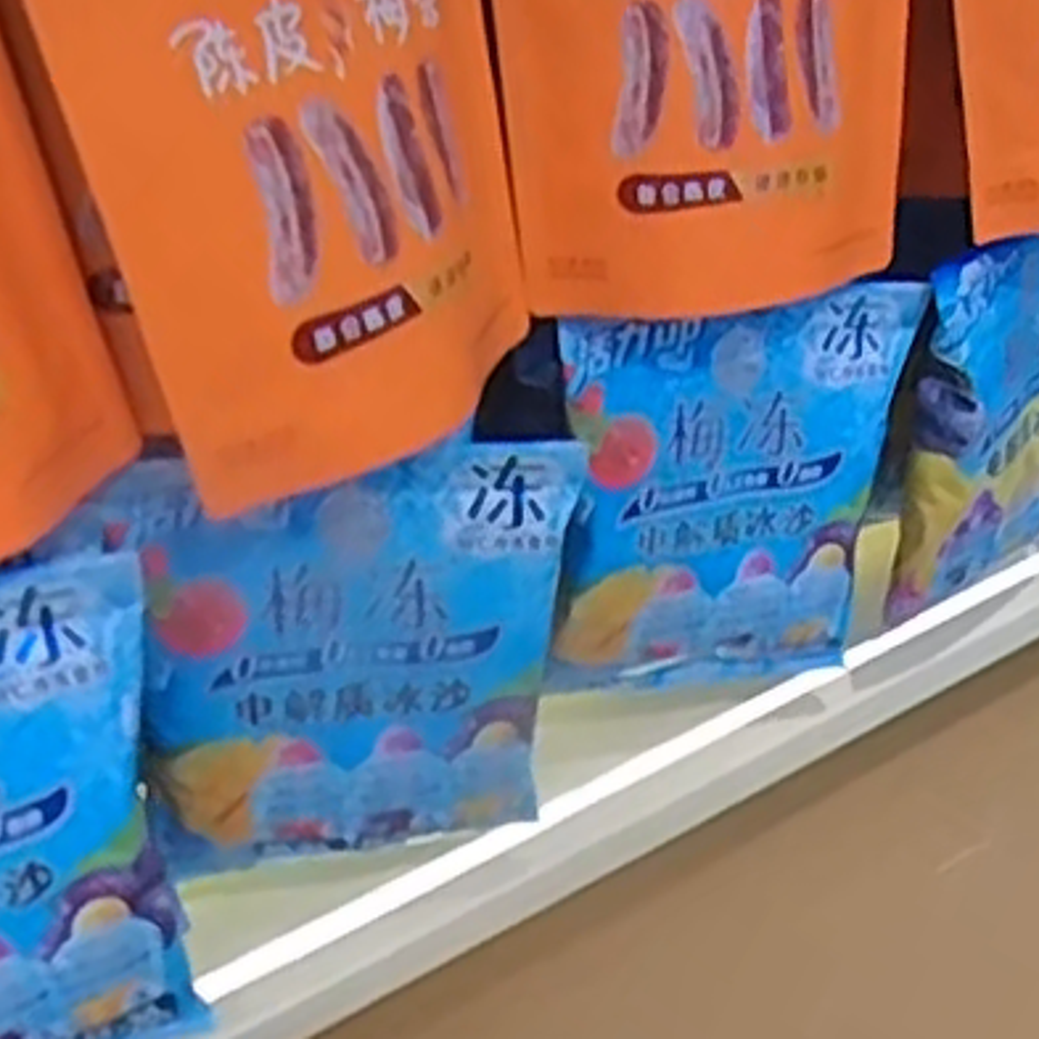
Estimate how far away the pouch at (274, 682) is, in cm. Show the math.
Endpoints: (31, 556), (562, 556)
True size: about 21.3 cm
Size in pixels = 562 - 31 = 531 px
Focal length: about 1480 px
Depth = focal length * true size / size in pixels = 1480 * 21.3 / 531 = 59.4 cm
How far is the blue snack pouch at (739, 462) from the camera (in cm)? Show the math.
Endpoints: (739, 313), (739, 676)
True size: about 17.0 cm
Size in pixels = 676 - 313 = 363 px
Depth = focal length * true size / size in pixels = 1480 * 17.0 / 363 = 69.3 cm
